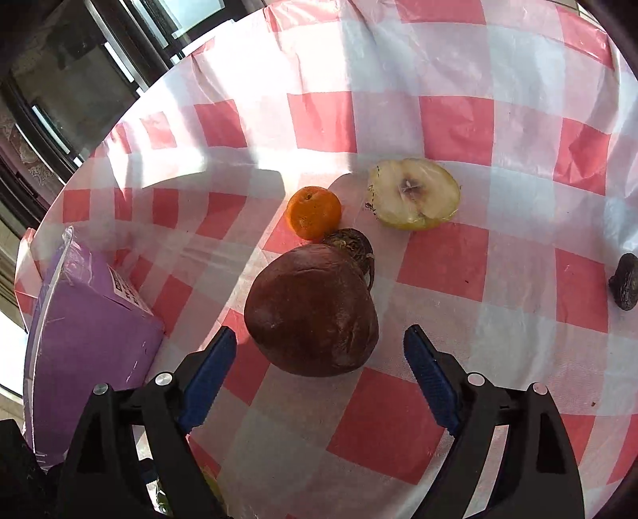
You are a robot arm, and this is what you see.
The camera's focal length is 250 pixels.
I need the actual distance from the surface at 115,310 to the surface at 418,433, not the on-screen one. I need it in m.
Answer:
0.230 meters
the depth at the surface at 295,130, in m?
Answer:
0.191 meters
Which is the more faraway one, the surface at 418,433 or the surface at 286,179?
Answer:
the surface at 286,179
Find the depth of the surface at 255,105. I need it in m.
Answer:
0.178 meters
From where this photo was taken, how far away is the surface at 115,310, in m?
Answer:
0.146 meters
